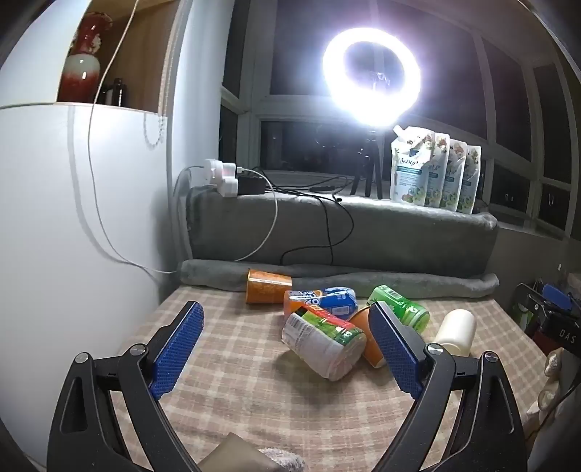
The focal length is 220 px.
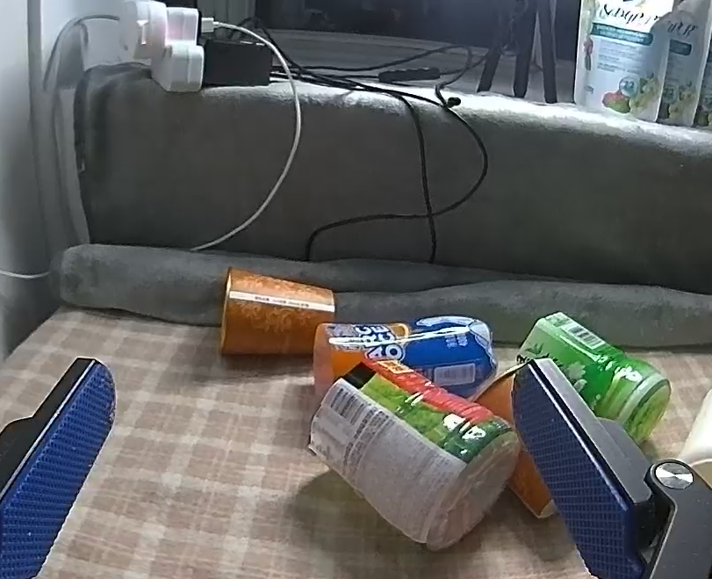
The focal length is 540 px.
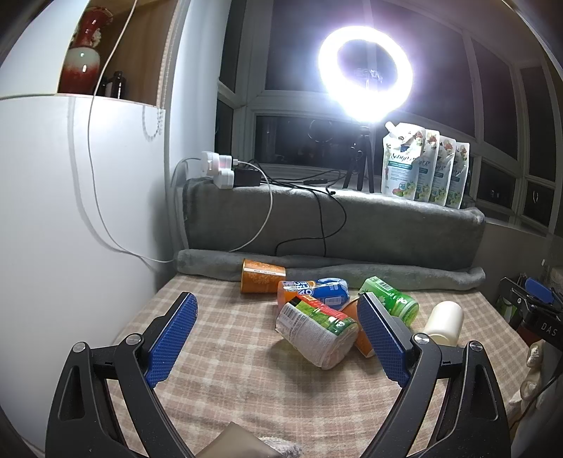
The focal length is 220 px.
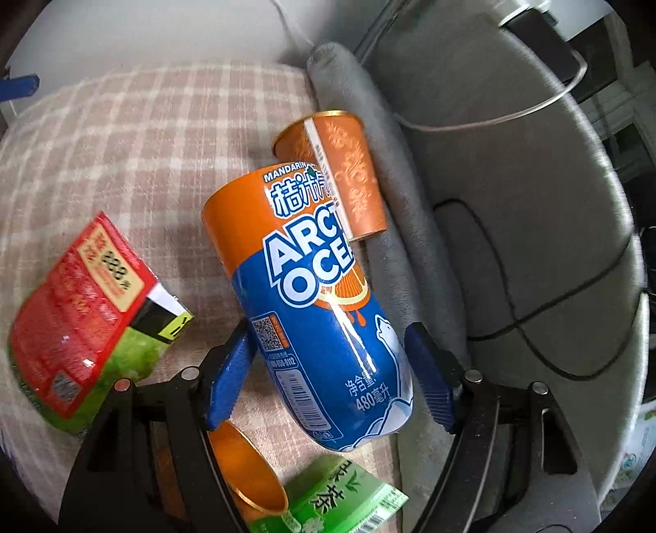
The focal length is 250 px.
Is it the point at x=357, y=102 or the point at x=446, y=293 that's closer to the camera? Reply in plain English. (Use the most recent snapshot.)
From the camera's viewpoint, the closer of the point at x=357, y=102 and the point at x=446, y=293 is the point at x=446, y=293.
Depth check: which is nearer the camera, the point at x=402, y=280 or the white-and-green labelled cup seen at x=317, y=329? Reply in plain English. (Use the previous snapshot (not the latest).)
Between the point at x=402, y=280 and the white-and-green labelled cup seen at x=317, y=329, the one more in the foreground is the white-and-green labelled cup seen at x=317, y=329.
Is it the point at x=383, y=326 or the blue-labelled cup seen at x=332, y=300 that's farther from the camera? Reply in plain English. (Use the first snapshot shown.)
Of the pair the point at x=383, y=326 and the blue-labelled cup seen at x=332, y=300, the one farther out is the blue-labelled cup seen at x=332, y=300.
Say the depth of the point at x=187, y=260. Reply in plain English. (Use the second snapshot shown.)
The depth at the point at x=187, y=260 is 459 millimetres.
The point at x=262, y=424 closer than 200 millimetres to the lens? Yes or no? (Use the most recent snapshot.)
Yes
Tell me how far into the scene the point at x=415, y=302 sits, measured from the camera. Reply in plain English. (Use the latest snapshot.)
The estimated depth of the point at x=415, y=302 from the camera is 159 millimetres.
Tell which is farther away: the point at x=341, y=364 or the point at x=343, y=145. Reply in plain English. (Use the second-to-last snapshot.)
When the point at x=341, y=364 and the point at x=343, y=145 are compared by camera distance, the farther is the point at x=343, y=145.
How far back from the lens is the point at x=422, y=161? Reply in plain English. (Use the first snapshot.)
The point at x=422, y=161 sits 501 millimetres from the camera.
